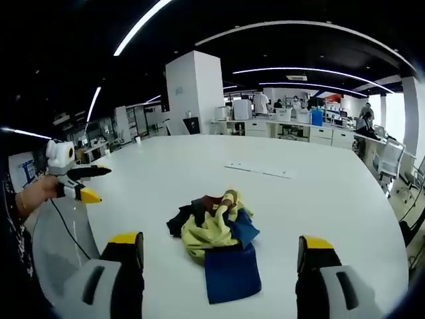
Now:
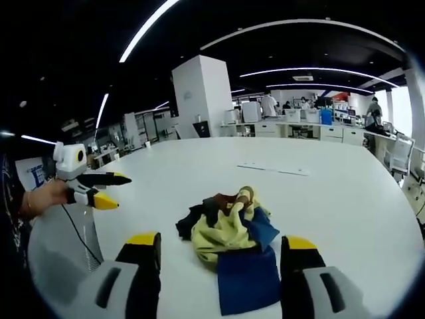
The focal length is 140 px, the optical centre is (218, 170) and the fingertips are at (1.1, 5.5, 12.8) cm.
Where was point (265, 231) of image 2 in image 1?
[246, 231]
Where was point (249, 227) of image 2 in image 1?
[232, 227]
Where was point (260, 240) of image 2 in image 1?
[241, 239]
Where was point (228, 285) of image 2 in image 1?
[215, 278]
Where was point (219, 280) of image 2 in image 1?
[206, 274]
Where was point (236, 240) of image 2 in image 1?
[220, 239]
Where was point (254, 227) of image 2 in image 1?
[237, 227]
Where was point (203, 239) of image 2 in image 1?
[192, 237]
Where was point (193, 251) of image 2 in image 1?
[183, 247]
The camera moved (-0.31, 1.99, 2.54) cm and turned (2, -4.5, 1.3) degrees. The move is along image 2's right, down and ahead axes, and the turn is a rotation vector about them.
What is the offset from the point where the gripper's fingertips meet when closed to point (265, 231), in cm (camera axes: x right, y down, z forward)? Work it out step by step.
Match in image 1: (246, 231)
Lens distortion: too large to triangulate
Depth by eye ≈ 19.8 cm
Right of the camera ≈ 7.4 cm
Down from the camera ≈ 9.6 cm
Offset = (right, down, depth) − fingertips = (7.4, 9.6, 19.8) − (1.1, 5.5, 12.8) = (6.3, 4.1, 7.0) cm
Between the fingers? no
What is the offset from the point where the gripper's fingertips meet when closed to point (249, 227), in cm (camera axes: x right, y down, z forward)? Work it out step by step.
Match in image 1: (232, 227)
Lens distortion: small
Without the rotation = (232, 227) rotated by (-2, 4.5, -1.3) degrees = (245, 233)
Parallax in y = 233 − 227 = 6 px, too small to triangulate
Depth by eye ≈ 20.9 cm
Right of the camera ≈ 4.9 cm
Down from the camera ≈ 9.1 cm
Offset = (right, down, depth) − fingertips = (4.9, 9.1, 20.9) − (1.1, 5.5, 12.8) = (3.8, 3.6, 8.1) cm
Between the fingers? no
